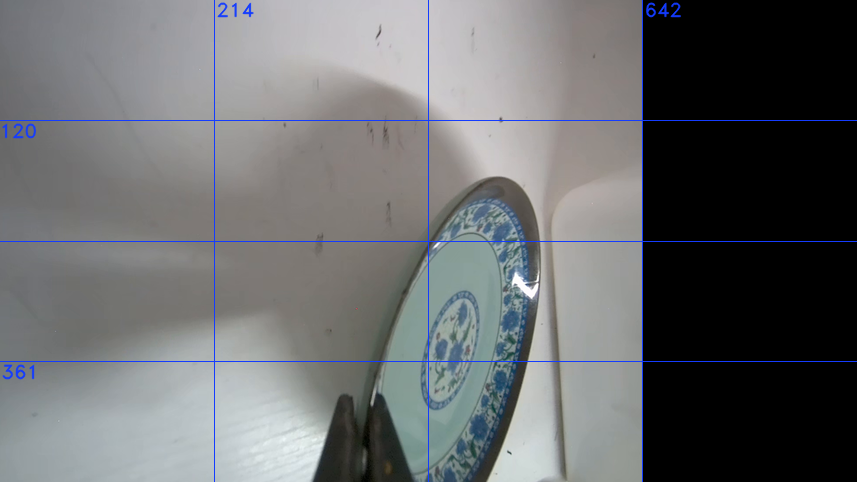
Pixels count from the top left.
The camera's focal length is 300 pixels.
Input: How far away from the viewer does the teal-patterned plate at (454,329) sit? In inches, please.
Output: 5.2 in
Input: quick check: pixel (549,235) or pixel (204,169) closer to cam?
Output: pixel (204,169)
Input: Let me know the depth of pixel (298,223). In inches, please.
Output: 4.9 in
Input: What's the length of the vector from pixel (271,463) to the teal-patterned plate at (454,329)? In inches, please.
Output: 3.8 in
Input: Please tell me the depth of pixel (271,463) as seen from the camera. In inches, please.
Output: 5.1 in
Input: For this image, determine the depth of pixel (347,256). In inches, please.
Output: 5.4 in
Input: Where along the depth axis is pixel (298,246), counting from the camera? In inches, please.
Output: 5.0 in
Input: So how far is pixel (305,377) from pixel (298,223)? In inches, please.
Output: 2.5 in
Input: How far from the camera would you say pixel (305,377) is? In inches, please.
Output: 5.2 in
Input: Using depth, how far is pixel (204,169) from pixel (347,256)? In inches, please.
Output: 2.6 in
